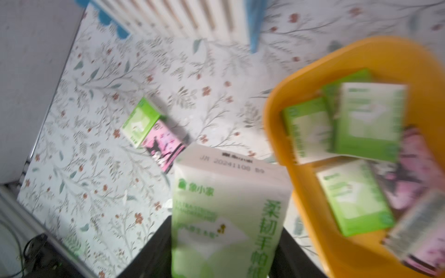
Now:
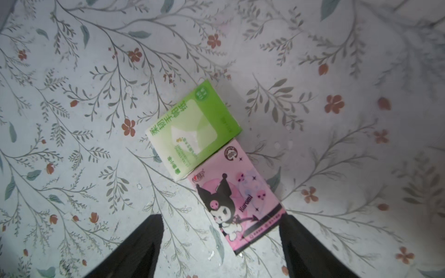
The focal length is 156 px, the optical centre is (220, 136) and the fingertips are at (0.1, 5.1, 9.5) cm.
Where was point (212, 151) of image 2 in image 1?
[149, 128]
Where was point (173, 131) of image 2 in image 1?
[131, 124]
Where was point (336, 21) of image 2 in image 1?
[200, 52]
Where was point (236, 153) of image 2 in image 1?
[159, 125]
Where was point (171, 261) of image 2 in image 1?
[145, 198]
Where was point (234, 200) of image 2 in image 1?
[160, 147]
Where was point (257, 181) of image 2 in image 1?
[169, 135]
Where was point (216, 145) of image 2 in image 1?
[150, 125]
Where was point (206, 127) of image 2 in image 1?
[144, 118]
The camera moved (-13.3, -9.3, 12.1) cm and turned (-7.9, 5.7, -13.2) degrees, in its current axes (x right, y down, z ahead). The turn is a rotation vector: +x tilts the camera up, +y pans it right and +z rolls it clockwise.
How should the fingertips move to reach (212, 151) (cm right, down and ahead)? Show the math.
In image 1: (149, 128)
Lens distortion: small
With the camera's turn undone = (149, 128) rotated by (7.9, -5.7, 13.2) degrees = (134, 86)
Disparity in x = 134 - 212 = -78 px
Pixels from centre = 134 - 220 = -86 px
Depth = (focal length * move right - pixels from centre * move ahead) / disparity = (156 * (-13.3) - (-86) * 12.1) / (-78) = (-2074.8 - (-1040.6)) / (-78) = -1034.2 / (-78) = 13.3 cm
Right of the camera = (x - centre x) * depth / focal length = (212 - 220) * 13.3 / 156 = -0.7 cm
Down from the camera = (y - centre y) * depth / focal length = (151 - 136) * 13.3 / 156 = 1.3 cm
Offset = (right, down, depth) - fingertips = (-0.7, 1.3, 13.3) - (0.1, 5.1, 9.5) = (-0.8, -3.8, 3.8) cm
Would closing now pinch that exact spot? no
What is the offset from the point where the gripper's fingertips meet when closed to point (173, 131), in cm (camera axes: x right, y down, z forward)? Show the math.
In image 1: (131, 124)
Lens distortion: small
With the camera's turn undone = (131, 124) rotated by (7.9, -5.7, 13.2) degrees = (114, 77)
Disparity in x = 114 - 173 = -59 px
Pixels from centre = 114 - 220 = -106 px
Depth = (focal length * move right - pixels from centre * move ahead) / disparity = (156 * (-13.3) - (-106) * 12.1) / (-59) = (-2074.8 - (-1282.6)) / (-59) = -792.2 / (-59) = 13.4 cm
Right of the camera = (x - centre x) * depth / focal length = (173 - 220) * 13.4 / 156 = -4.0 cm
Down from the camera = (y - centre y) * depth / focal length = (131 - 136) * 13.4 / 156 = -0.4 cm
Offset = (right, down, depth) - fingertips = (-4.0, -0.4, 13.4) - (0.1, 5.1, 9.5) = (-4.1, -5.5, 3.9) cm
Would closing now pinch that exact spot? no
